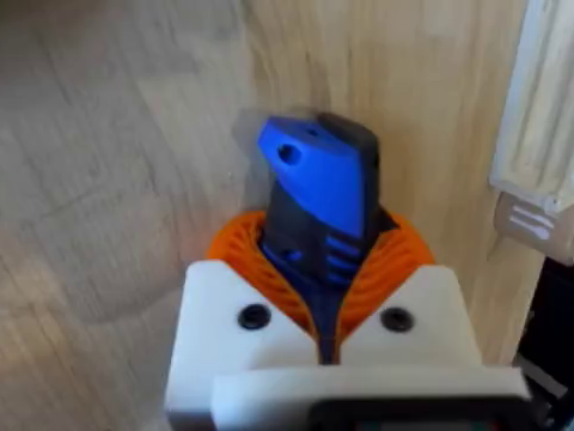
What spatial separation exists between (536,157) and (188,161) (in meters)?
0.237

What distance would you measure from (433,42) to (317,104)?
0.076 meters

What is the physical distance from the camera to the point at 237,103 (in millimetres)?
163

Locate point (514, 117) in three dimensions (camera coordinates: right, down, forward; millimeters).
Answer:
(151, -65, 278)

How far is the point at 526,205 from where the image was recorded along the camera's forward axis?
12.31 inches

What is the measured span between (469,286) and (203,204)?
268 millimetres

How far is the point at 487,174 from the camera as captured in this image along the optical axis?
298 mm

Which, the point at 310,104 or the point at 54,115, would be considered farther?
the point at 310,104

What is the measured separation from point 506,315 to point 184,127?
413 mm

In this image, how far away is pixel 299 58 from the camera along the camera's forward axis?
17.1 cm

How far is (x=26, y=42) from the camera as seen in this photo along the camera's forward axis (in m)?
0.121

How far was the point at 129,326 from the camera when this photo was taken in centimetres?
17.8

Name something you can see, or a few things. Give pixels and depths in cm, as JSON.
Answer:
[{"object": "screwdriver", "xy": [317, 205], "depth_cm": 16.7}]

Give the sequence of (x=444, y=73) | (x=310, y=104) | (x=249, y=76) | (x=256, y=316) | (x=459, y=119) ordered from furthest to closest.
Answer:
(x=459, y=119) > (x=444, y=73) > (x=310, y=104) > (x=249, y=76) > (x=256, y=316)

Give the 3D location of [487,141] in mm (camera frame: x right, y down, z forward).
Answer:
(133, -49, 280)

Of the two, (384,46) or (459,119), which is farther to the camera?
(459,119)

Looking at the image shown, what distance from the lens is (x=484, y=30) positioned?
232mm

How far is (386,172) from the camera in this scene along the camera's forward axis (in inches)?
9.13
